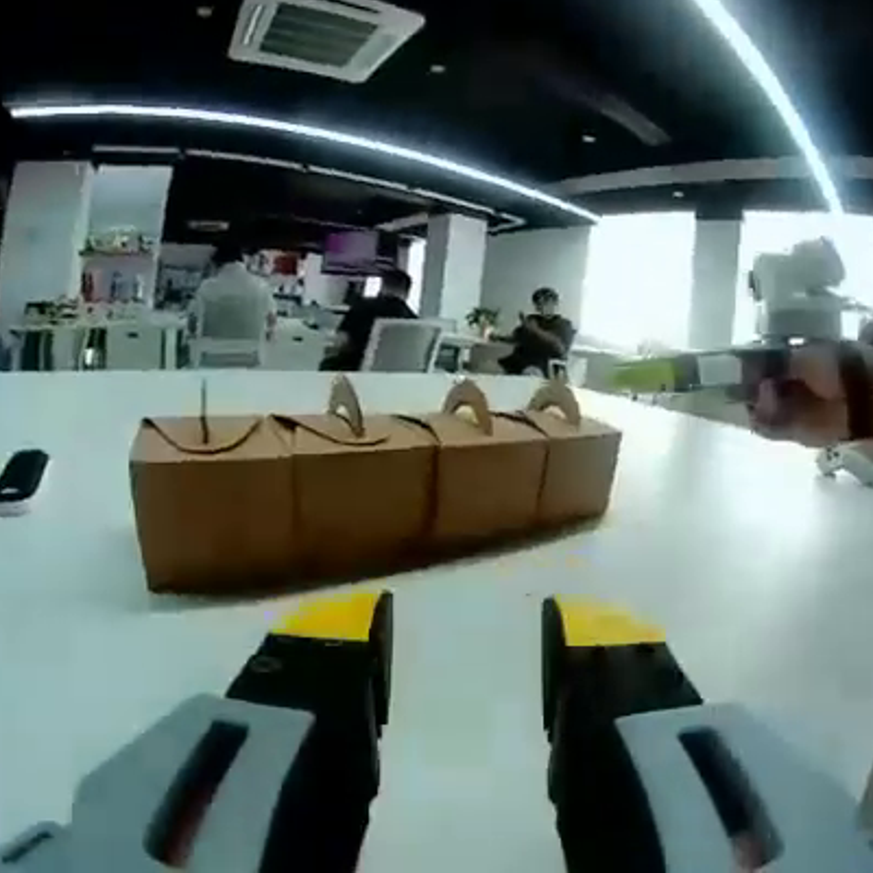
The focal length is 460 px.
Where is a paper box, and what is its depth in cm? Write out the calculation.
Position in the image: (492, 457)
Opposite edges: (477, 388), (493, 535)
Apparent size = √((493 − 477)² + (535 − 388)²) = 148 px
Real size ≈ 11.4 cm
Depth = focal length × real size / apparent size = 460 × 11.4 / 148 = 35.4 cm
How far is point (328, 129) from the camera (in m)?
3.35
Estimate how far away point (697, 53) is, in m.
1.88
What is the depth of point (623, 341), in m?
4.70
